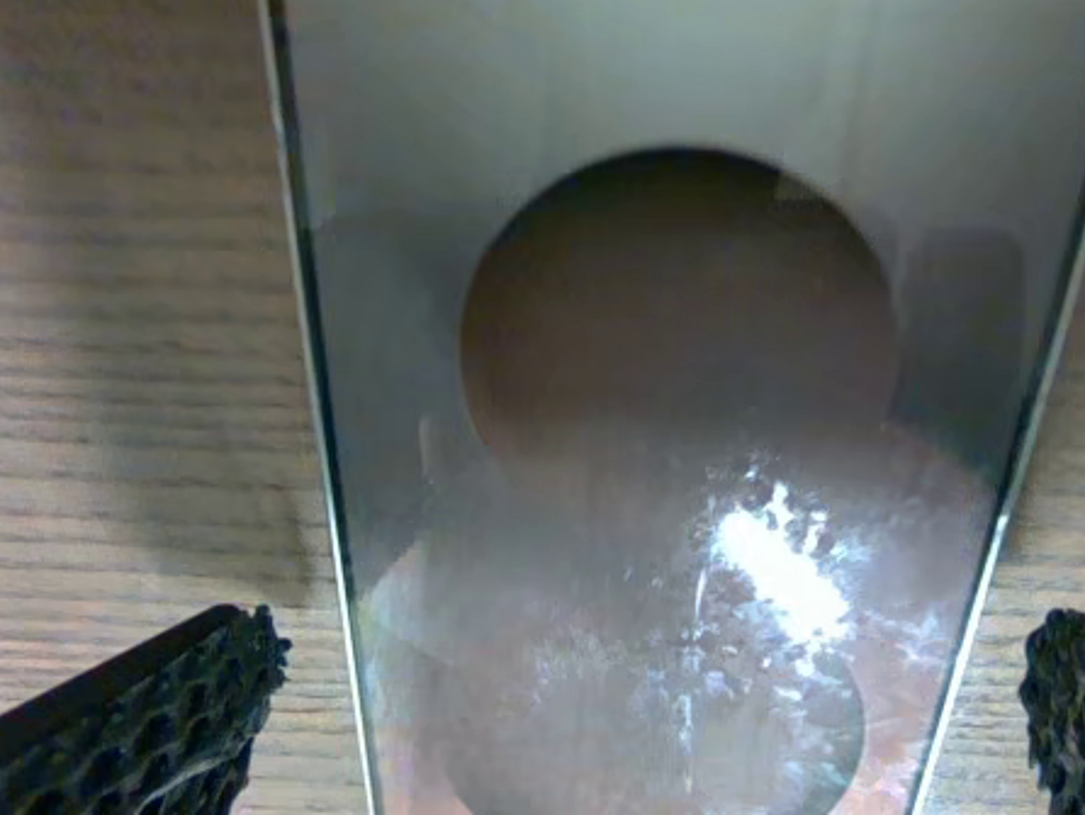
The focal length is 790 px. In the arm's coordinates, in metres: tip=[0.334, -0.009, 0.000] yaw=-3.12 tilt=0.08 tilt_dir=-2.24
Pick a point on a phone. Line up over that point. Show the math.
Phone: pixel (699, 171)
Spot straight below the gripper: (643, 605)
Error right in the image ≈ 0.005 m
Error up in the image ≈ 0.056 m
Image right, in the arm's axes = (cos(yaw), sin(yaw)) = (cos(-3.12), sin(-3.12)) = (-1.000, -0.022)
Image up, in the arm's axes = (-sin(yaw), cos(yaw)) = (0.022, -1.000)
Move = error right × image right + error up × image up = 0.005 × (-1.000, -0.022) + 0.056 × (0.022, -1.000) = (-0.004, -0.056) m
Goal = tip + move = (0.334, -0.009) + (-0.004, -0.056) = (0.330, -0.065) m
Distance to move = √((-0.004)² + (-0.056)²) = 0.056 m
Lined up before the move (within 0.02 m)? 0.056 ≥ 0.02, so no
